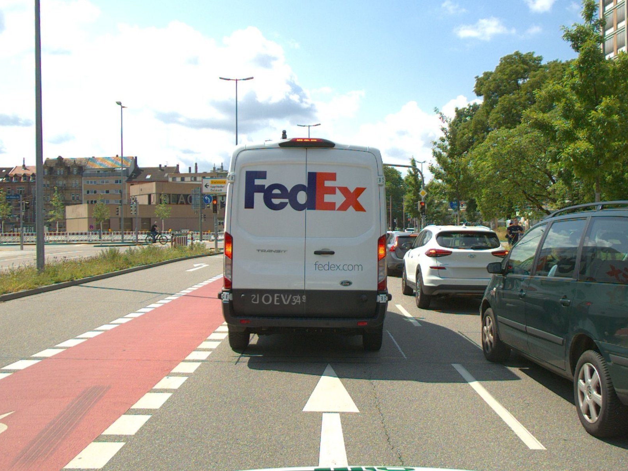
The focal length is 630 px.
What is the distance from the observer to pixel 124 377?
660 centimetres

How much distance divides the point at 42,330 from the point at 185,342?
2.54m

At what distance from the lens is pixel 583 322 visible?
497 centimetres

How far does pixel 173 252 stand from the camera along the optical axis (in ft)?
95.7

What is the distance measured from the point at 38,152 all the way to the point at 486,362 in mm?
14128

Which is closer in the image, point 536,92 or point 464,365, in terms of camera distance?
point 464,365

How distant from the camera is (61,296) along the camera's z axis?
1420 centimetres

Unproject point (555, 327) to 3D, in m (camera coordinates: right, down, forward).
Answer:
(2.16, 0.78, 5.61)

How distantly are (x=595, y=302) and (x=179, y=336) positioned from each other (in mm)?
6042

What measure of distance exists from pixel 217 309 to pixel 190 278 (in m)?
7.05

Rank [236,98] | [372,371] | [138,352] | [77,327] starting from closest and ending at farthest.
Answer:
1. [372,371]
2. [138,352]
3. [77,327]
4. [236,98]

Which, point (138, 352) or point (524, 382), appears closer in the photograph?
point (524, 382)

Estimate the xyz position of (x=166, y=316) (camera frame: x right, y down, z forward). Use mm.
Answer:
(-2599, 1353, 11244)

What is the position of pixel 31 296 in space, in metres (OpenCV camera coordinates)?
(-6.17, 1.28, 14.01)

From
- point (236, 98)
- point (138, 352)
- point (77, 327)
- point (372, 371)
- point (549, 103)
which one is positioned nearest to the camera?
point (372, 371)

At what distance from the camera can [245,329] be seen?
7.30 m

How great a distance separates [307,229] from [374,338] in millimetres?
1708

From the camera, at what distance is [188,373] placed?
22.8ft

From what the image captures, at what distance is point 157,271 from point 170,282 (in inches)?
196

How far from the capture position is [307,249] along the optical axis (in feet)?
23.9

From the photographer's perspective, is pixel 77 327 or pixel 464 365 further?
pixel 77 327

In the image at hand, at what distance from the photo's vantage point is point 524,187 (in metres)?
37.2

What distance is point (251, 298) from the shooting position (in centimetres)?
725
